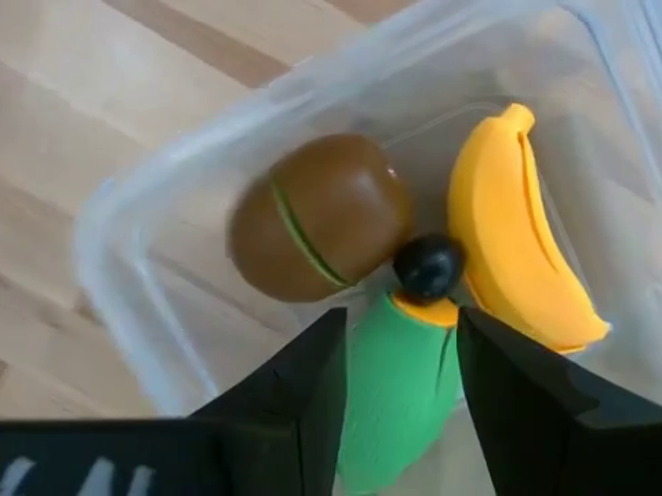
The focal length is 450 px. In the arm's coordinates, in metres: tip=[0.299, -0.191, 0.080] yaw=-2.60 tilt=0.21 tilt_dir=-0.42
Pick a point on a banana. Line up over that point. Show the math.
Banana: at (524, 284)
Spot straight below the gripper: (411, 278)
Offset right in the picture ≈ 0.039 m
Offset up in the picture ≈ -0.003 m
Picture right, in the arm's axes = (cos(yaw), sin(yaw)) = (cos(-2.60), sin(-2.60)) = (-0.857, -0.516)
Picture up, in the arm's axes = (-sin(yaw), cos(yaw)) = (0.516, -0.857)
Move = offset right × picture right + offset up × picture up = 0.039 × (-0.857, -0.516) + (-0.003) × (0.516, -0.857) = (-0.035, -0.018) m
Goal = tip + move = (0.299, -0.191) + (-0.035, -0.018) = (0.264, -0.209) m
Length of the move = √((-0.035)² + (-0.018)²) = 0.039 m
Lined up already (within 0.02 m)? 0.039 ≥ 0.02, so no
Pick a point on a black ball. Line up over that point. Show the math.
Black ball: at (429, 259)
Spot straight below the gripper: (411, 278)
Offset right in the picture ≈ 0.005 m
Offset up in the picture ≈ 0.007 m
Picture right, in the arm's axes = (cos(yaw), sin(yaw)) = (cos(-2.60), sin(-2.60)) = (-0.857, -0.516)
Picture up, in the arm's axes = (-sin(yaw), cos(yaw)) = (0.516, -0.857)
Move = offset right × picture right + offset up × picture up = 0.005 × (-0.857, -0.516) + 0.007 × (0.516, -0.857) = (-0.001, -0.009) m
Goal = tip + move = (0.299, -0.191) + (-0.001, -0.009) = (0.298, -0.200) m
Length of the move = √((-0.001)² + (-0.009)²) = 0.009 m
Lined up already (within 0.02 m)? 0.009 < 0.02, so yes
